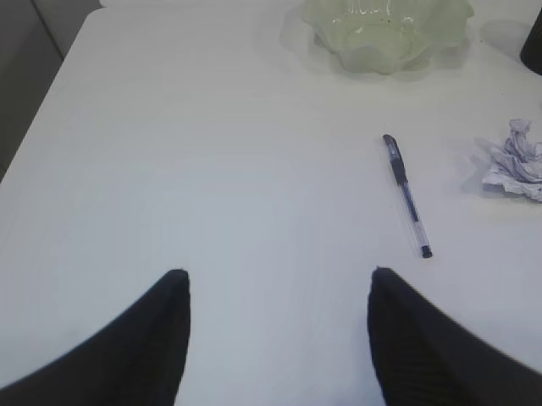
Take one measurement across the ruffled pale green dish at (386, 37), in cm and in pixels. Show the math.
True size ≈ 17.6 cm
Endpoints: (319, 37), (464, 37)
Apparent size = 464 - 319 = 145 px
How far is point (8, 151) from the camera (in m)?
1.261
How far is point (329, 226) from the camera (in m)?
0.403
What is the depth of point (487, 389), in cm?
6.4
